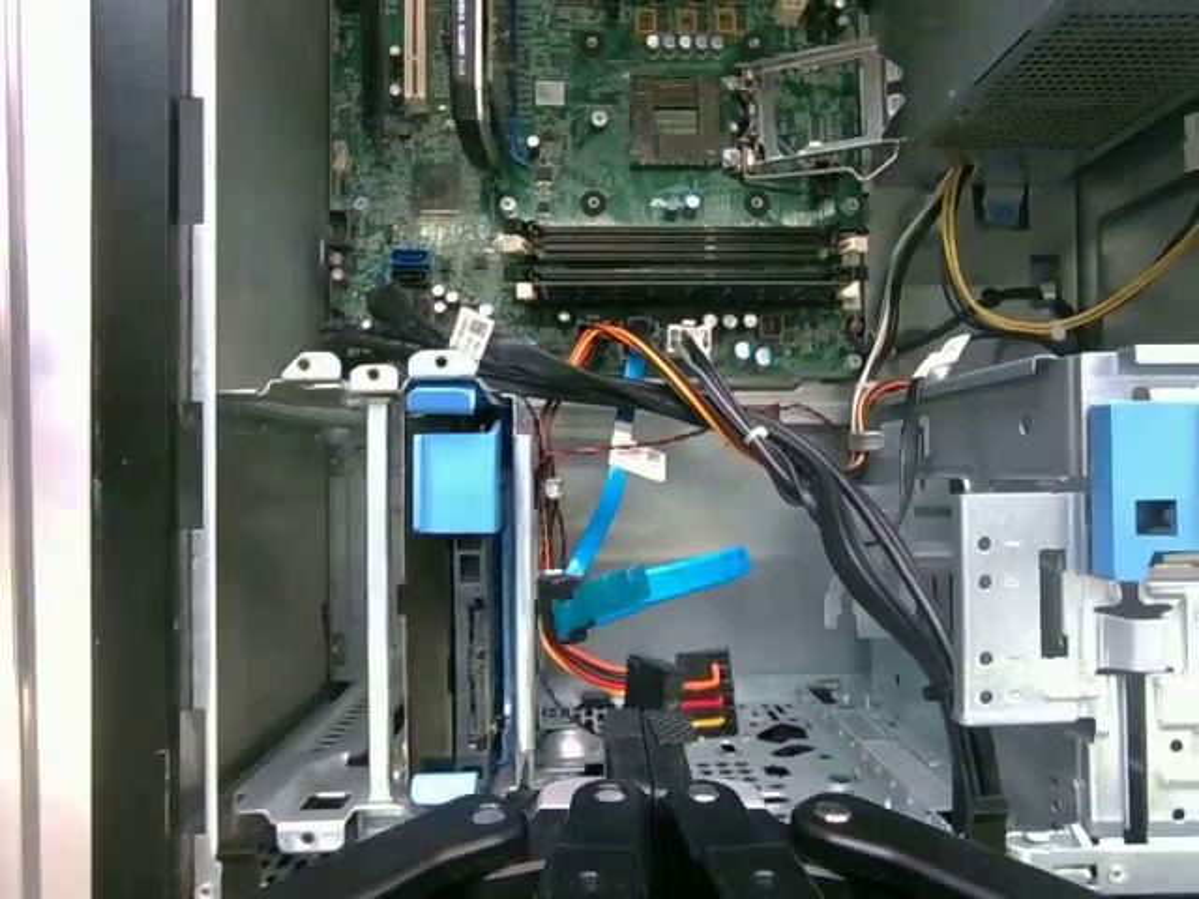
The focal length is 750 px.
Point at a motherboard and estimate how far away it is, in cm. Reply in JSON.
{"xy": [547, 169], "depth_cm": 33.6}
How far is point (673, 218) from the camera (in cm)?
33.9
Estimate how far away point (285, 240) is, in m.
0.280
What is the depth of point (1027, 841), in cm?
19.6
